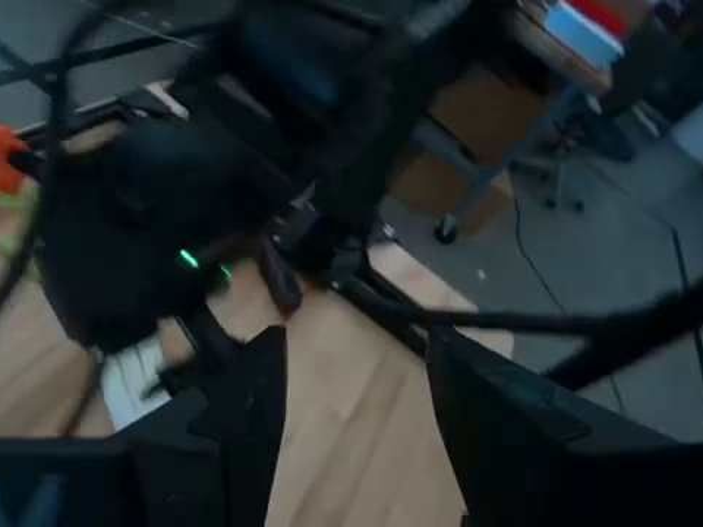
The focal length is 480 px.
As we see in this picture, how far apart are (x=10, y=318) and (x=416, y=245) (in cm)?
205.3

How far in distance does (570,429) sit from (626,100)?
3.95 meters

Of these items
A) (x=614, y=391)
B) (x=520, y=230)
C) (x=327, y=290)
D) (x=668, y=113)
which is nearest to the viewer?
(x=327, y=290)

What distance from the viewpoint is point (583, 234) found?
3.49m

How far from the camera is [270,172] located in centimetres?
20.1

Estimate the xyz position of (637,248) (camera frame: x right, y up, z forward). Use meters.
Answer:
(2.220, 0.119, 3.833)

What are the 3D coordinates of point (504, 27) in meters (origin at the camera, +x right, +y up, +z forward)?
(0.115, 0.179, 0.368)

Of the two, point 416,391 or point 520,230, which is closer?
point 416,391

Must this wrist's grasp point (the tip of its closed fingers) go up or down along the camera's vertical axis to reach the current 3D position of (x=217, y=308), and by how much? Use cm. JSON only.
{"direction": "down", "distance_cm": 3.6}

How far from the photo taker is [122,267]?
17.8 cm

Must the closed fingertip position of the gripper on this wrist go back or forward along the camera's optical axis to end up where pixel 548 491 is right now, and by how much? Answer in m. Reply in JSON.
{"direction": "back", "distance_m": 0.047}

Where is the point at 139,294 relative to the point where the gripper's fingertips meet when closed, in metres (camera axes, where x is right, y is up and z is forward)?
(-0.086, 0.008, 0.073)

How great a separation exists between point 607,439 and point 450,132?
244.6 centimetres

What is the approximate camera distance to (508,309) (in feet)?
8.03

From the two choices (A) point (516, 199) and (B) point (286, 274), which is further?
(A) point (516, 199)

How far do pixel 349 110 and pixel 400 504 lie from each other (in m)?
0.49

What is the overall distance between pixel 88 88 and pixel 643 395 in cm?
311.6

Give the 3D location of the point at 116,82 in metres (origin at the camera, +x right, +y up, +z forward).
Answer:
(-1.076, 0.828, 2.092)

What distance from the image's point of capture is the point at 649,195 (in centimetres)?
487.4

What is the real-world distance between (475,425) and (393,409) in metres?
0.57

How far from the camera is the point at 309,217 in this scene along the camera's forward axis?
0.69m

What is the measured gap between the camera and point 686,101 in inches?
201.88

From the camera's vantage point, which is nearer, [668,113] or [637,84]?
[637,84]

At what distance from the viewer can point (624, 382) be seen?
2575 millimetres

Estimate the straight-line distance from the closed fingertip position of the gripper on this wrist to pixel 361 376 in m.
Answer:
0.54

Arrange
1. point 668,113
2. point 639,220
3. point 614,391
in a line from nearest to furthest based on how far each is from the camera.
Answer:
1. point 614,391
2. point 639,220
3. point 668,113

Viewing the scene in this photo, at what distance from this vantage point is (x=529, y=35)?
1.89 meters
